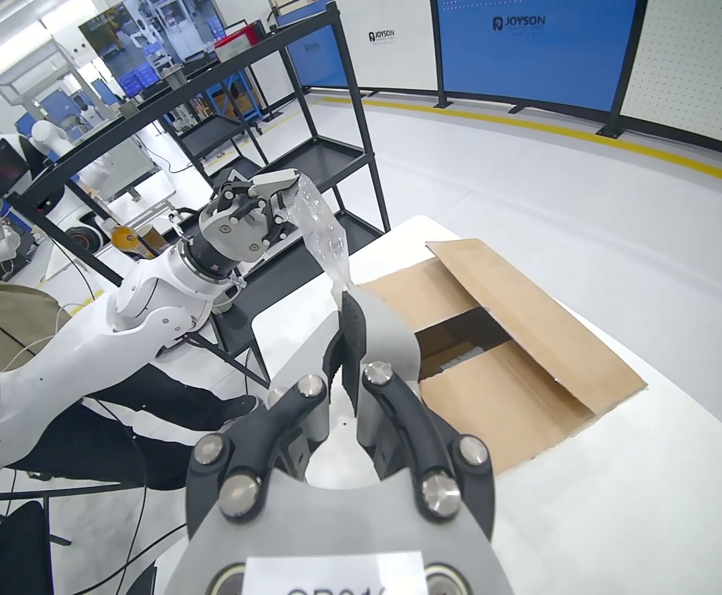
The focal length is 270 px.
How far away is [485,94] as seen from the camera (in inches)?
85.41

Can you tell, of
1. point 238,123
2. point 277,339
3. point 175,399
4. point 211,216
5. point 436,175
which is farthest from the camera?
point 436,175

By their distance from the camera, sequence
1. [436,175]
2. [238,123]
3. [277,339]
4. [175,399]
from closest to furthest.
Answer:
[277,339]
[175,399]
[238,123]
[436,175]

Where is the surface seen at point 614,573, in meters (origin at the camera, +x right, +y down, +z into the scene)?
(0.336, 0.340, 0.296)

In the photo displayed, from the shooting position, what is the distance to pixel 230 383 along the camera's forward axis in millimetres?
1324

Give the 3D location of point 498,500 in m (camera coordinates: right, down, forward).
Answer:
(0.217, 0.289, 0.387)

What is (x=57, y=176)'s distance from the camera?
48.3 centimetres

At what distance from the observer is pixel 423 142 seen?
225.2cm

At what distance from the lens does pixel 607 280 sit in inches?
44.37

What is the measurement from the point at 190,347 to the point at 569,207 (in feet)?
7.454

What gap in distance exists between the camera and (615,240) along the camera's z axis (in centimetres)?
122.2

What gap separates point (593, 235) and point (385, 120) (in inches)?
90.18

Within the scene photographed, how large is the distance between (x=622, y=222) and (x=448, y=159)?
1190mm

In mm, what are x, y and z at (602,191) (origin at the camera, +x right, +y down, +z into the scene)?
(1423, -632, 1413)

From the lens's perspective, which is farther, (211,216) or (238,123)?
(238,123)

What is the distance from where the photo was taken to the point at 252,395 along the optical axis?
1221 millimetres

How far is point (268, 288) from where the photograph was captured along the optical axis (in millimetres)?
1103

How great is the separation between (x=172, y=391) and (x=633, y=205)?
2.255 meters

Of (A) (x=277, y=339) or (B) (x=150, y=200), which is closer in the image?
(A) (x=277, y=339)

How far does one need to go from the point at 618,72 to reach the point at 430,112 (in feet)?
4.975

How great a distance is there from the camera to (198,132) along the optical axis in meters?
1.699

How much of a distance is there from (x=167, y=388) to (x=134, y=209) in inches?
51.27

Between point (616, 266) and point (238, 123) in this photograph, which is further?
point (238, 123)
